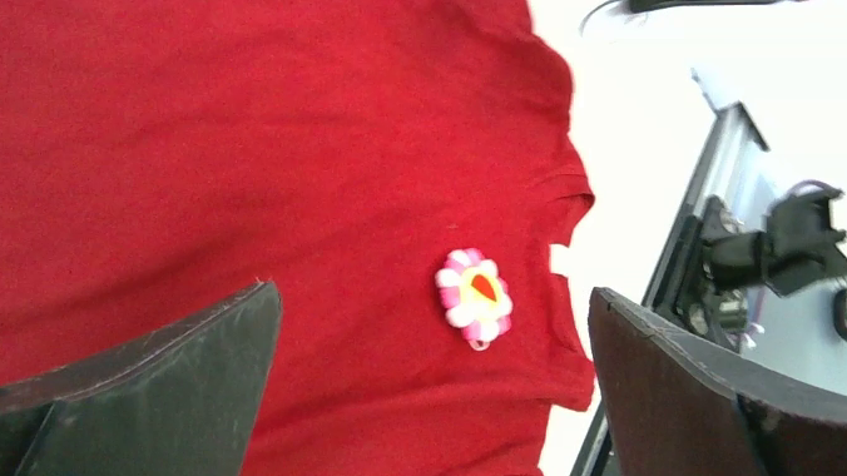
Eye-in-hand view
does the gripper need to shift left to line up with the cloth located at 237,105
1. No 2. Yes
2
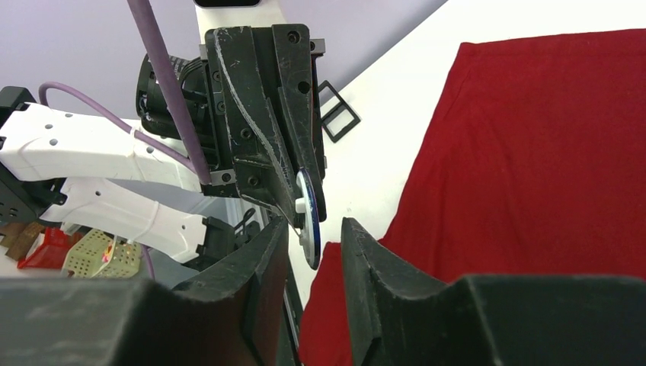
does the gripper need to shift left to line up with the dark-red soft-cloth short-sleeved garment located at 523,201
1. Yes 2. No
2
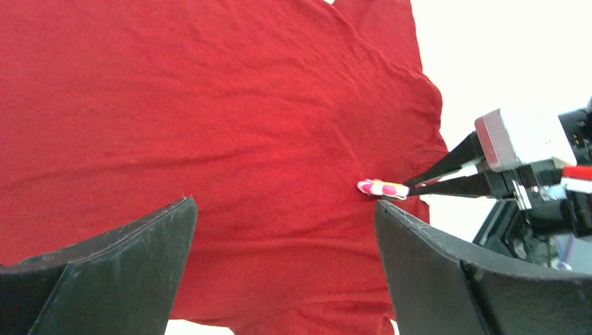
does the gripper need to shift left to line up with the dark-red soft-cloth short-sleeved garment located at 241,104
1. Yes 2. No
1
